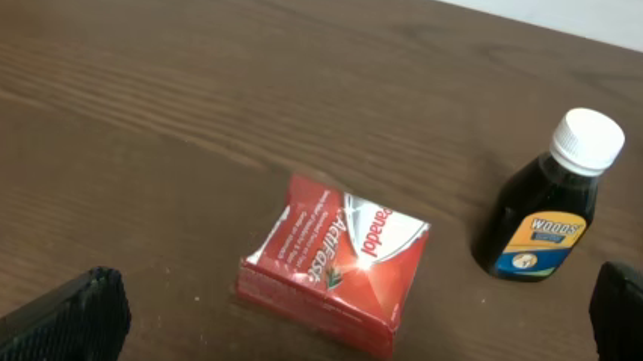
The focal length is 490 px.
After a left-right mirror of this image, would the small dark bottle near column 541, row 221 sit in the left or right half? left
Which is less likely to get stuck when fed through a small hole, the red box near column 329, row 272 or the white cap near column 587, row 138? the white cap
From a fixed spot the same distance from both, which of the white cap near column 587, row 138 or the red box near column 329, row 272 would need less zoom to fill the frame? the red box
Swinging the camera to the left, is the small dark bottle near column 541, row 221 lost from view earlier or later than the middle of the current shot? earlier
